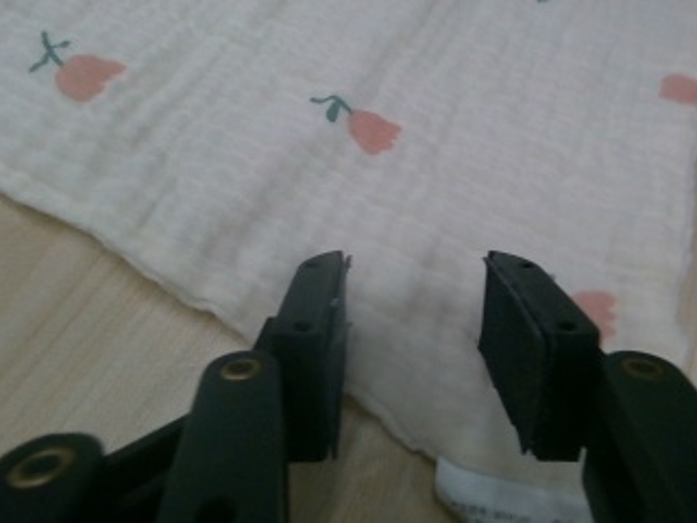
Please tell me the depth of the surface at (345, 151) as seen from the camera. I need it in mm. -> 139 mm
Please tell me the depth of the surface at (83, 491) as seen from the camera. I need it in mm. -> 52 mm
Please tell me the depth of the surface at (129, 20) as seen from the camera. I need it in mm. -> 153 mm
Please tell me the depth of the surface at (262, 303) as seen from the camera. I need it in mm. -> 116 mm
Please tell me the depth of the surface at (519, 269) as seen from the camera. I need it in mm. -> 89 mm
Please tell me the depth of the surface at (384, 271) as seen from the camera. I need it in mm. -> 123 mm
